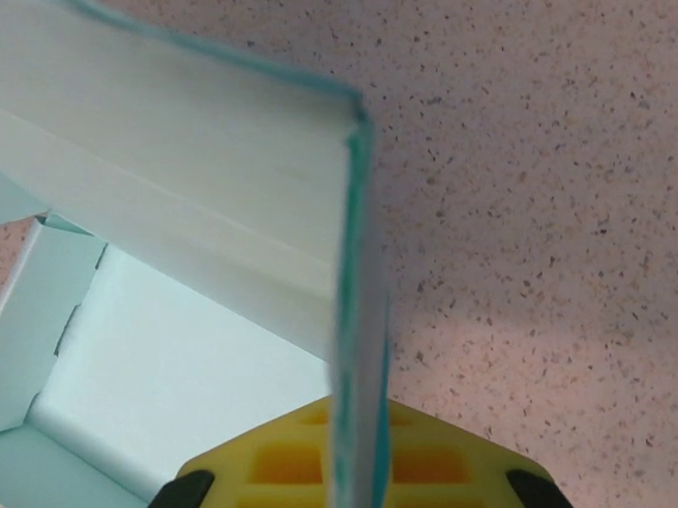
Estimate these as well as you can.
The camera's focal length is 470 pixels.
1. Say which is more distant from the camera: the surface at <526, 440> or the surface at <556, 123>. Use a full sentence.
For the surface at <526, 440> versus the surface at <556, 123>, the deeper object is the surface at <556, 123>.
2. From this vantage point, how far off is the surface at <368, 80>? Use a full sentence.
In this image, the depth of the surface at <368, 80> is roughly 245 mm.
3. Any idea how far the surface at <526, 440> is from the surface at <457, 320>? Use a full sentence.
The 3D distance between the surface at <526, 440> and the surface at <457, 320> comes to 57 mm.
